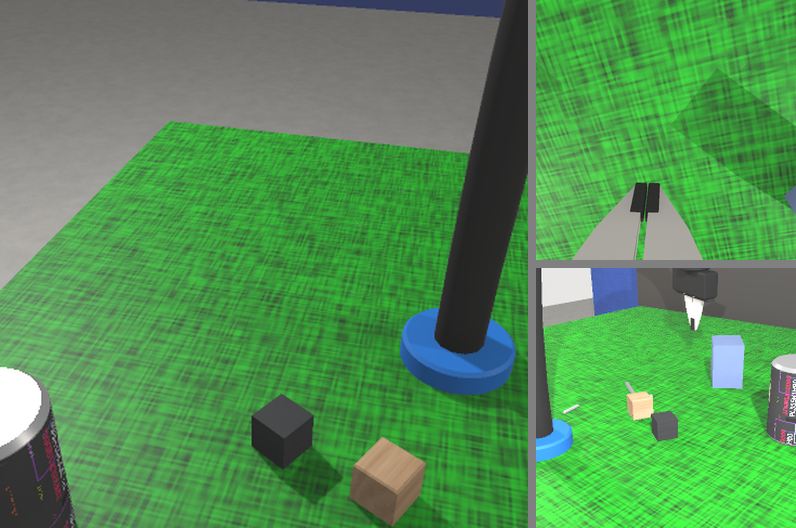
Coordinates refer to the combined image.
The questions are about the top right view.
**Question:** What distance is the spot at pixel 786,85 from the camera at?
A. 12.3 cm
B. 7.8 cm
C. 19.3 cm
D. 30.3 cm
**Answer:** C

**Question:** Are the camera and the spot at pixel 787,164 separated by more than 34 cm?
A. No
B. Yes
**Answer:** A

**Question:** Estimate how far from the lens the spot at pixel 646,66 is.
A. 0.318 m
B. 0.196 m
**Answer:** B

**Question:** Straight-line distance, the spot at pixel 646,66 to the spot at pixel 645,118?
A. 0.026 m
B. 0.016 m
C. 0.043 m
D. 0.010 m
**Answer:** C

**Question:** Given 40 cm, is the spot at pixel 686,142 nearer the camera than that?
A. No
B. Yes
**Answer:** B

